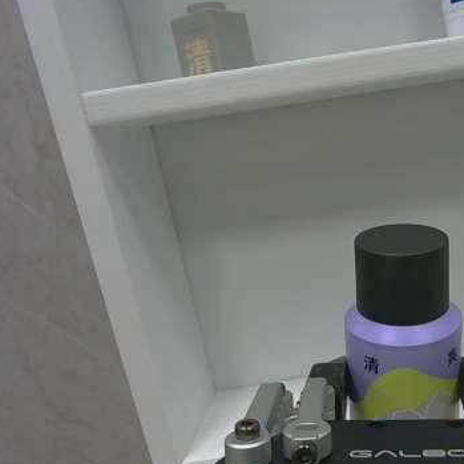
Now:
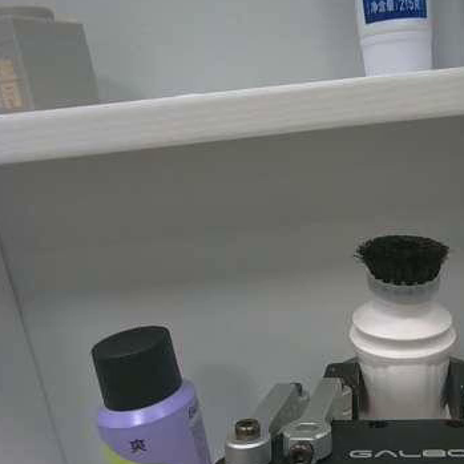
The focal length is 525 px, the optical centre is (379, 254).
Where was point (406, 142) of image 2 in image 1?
out of view
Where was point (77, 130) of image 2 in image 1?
[265, 81]
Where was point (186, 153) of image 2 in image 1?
[305, 113]
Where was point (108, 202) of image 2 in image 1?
[244, 155]
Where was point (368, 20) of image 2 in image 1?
[453, 0]
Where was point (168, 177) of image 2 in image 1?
[290, 133]
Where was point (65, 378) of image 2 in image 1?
[207, 299]
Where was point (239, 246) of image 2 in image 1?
[345, 186]
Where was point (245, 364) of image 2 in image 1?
[349, 284]
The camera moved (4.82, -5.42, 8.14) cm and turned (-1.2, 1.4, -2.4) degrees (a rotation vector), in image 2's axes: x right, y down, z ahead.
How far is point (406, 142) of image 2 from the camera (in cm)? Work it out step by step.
Same point in image 1: out of view, so can't triangulate
Estimated depth ≈ 29.0 cm
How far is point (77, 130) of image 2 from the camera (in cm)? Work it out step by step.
Same point in image 1: (265, 81)
Lens distortion: small
Without the rotation = (265, 81) rotated by (1.2, -1.4, 2.4) degrees = (258, 63)
Parallax in x = 258 - 77 = 181 px
Pixels from centre = 258 - 379 = -121 px
Depth = (focal length · move right - pixels from centre · move ahead) / parallax = (525 · 4.82 - (-121) · 8.14) / 181 = (2530.5 - (-984.94)) / 181 = 3515.44 / 181 = 19.4 cm
